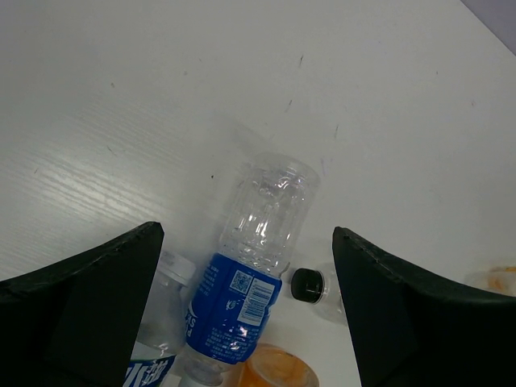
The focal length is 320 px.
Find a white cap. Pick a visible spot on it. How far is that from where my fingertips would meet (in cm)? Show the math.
Where the fingertips would meet: pixel (245, 231), depth ≈ 14.9 cm
White cap: pixel (172, 265), depth ≈ 22.9 cm
Forward = object depth - fingertip depth = 22.9 - 14.9 = 8.0 cm
Right of the fingertips ≈ -5.5 cm
Down from the fingertips ≈ 3.3 cm
Straight-line distance = √(forward² + right² + down²) = √(8.0² + (-5.5)² + 3.3²) = 10.3 cm
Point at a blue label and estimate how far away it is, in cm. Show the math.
Position in the image: (234, 300)
Opposite edges: (209, 356), (248, 267)
Size in pixels = √((248 - 209)² + (356 - 267)²) = 97 px
True size ≈ 6.9 cm
Depth = focal length × true size / size in pixels = 320 × 6.9 / 97 = 22.8 cm
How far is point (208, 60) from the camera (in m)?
0.30
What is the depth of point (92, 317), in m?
0.09
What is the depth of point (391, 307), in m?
0.08
